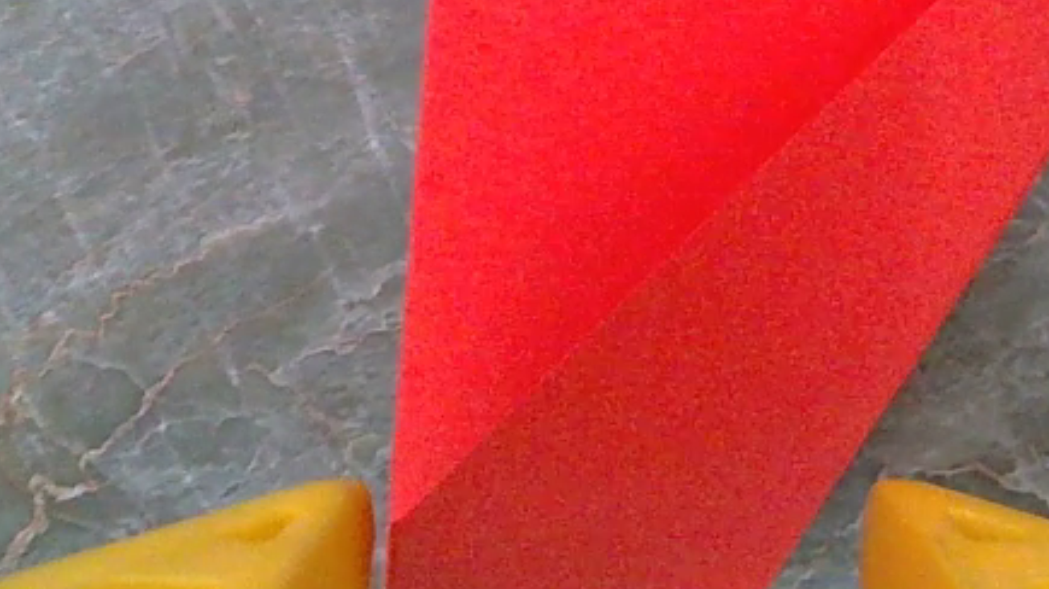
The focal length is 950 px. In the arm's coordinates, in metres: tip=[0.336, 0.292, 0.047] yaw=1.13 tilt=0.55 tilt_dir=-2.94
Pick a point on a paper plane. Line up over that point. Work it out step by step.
Paper plane: at (681, 327)
Where the gripper would land: (698, 443)
Gap right in the image ≈ 0.008 m
Gap up in the image ≈ 0.021 m
Image right, in the arm's axes = (cos(yaw), sin(yaw)) = (cos(1.13), sin(1.13)) = (0.427, 0.904)
Image up, in the arm's axes = (-sin(yaw), cos(yaw)) = (-0.904, 0.427)
Move = gap right × image right + gap up × image up = 0.008 × (0.427, 0.904) + 0.021 × (-0.904, 0.427) = (-0.016, 0.016) m
Goal = tip + move = (0.336, 0.292) + (-0.016, 0.016) = (0.320, 0.308) m
Length of the move = √((-0.016)² + 0.016²) = 0.023 m
Lined up to begin with (within 0.02 m)? 0.023 ≥ 0.02, so no
